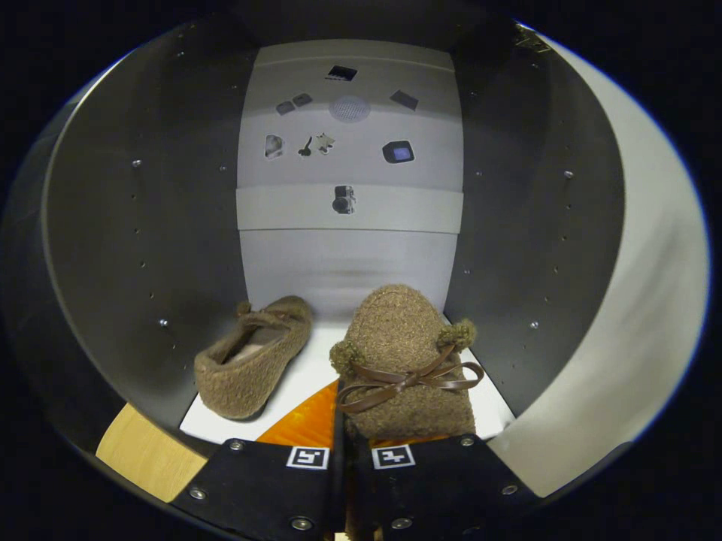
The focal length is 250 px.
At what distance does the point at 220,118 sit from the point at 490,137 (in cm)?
35.2

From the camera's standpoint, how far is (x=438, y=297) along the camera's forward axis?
0.410 m

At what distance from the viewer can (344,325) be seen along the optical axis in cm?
37.2

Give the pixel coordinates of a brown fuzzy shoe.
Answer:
(400,338)

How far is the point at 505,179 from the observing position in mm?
228

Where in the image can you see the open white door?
(650, 300)

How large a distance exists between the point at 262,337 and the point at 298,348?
48mm

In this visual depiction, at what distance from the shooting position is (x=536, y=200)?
0.593ft

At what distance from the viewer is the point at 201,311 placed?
0.239 meters

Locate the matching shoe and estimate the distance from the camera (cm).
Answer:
[251,361], 18.0 cm

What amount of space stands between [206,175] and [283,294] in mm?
244

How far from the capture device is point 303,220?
1.137 ft

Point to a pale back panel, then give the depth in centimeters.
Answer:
(348,255), 37.1 centimeters

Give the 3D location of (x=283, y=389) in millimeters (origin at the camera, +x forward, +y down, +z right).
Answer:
(230, 149, -83)

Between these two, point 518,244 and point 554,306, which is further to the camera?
point 518,244

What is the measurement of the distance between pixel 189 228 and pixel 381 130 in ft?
0.997

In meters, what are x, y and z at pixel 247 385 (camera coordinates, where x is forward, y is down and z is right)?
(0.167, 0.108, -0.093)

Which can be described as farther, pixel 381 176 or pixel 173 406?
pixel 381 176

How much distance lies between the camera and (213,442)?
14.3 cm

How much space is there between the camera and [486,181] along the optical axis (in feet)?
0.894

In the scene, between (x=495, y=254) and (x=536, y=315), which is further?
(x=495, y=254)
